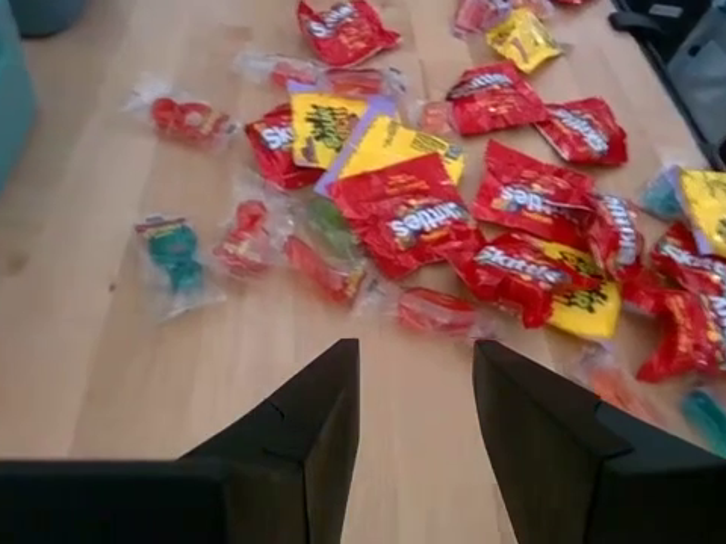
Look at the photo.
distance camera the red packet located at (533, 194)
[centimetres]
32.1 cm
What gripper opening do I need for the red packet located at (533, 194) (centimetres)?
6.8 cm
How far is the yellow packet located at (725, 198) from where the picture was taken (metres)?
0.336 m
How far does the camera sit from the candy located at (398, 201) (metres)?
0.292 m
